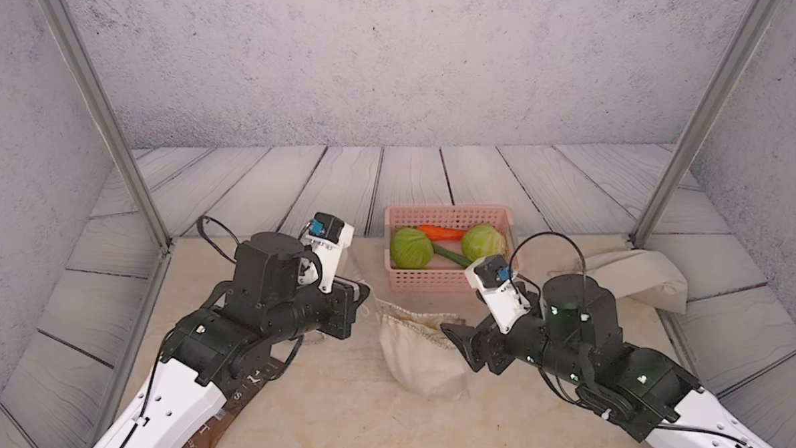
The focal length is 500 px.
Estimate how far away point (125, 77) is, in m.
0.958
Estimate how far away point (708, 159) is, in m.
1.017
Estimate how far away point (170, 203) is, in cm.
118.6
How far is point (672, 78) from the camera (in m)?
0.970
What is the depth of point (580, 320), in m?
0.512
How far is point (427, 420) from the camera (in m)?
0.933
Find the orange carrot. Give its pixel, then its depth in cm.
(435, 232), 122.0 cm
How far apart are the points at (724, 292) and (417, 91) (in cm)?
71.8
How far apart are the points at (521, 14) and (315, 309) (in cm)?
66.0
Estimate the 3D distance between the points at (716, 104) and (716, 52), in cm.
9.7
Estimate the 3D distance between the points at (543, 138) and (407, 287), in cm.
42.6
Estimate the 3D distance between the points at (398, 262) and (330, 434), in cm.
41.0
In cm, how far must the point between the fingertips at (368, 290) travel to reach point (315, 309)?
12.6
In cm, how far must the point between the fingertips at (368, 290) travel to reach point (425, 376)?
20.8
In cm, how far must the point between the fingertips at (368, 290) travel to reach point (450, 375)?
22.6
